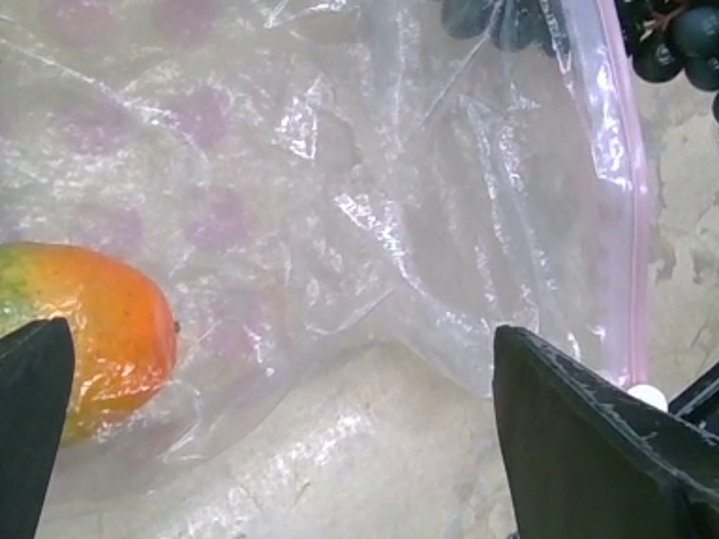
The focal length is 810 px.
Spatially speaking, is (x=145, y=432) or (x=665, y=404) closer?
(x=145, y=432)

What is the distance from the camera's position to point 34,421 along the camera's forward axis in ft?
0.418

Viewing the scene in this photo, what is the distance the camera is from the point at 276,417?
12.06 inches

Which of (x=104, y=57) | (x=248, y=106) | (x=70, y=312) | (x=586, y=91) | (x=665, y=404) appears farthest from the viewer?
(x=665, y=404)

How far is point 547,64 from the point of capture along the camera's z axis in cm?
27.9

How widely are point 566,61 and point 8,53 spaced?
192 millimetres

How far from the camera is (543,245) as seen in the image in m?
0.288

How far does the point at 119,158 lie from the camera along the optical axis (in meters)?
0.287

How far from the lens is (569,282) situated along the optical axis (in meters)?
0.292

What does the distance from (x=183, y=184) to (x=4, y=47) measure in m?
0.078

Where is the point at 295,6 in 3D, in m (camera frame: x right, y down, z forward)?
(-0.027, -0.109, 0.328)

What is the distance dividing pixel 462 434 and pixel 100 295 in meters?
0.180

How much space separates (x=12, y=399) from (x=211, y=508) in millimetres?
185

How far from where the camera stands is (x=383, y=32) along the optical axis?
0.324m

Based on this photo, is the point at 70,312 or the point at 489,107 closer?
the point at 70,312

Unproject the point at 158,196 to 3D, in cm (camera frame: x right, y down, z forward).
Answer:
(-7.4, -2.7, 29.2)

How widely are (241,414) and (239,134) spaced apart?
4.17 inches

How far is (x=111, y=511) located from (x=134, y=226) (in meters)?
0.097

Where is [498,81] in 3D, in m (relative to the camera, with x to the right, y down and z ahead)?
(0.048, -0.066, 0.280)

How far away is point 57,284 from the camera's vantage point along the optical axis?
213 millimetres

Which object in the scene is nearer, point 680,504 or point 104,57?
point 680,504

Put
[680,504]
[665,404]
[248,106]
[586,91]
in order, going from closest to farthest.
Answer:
[680,504], [586,91], [248,106], [665,404]

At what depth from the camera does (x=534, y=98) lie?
27.5cm
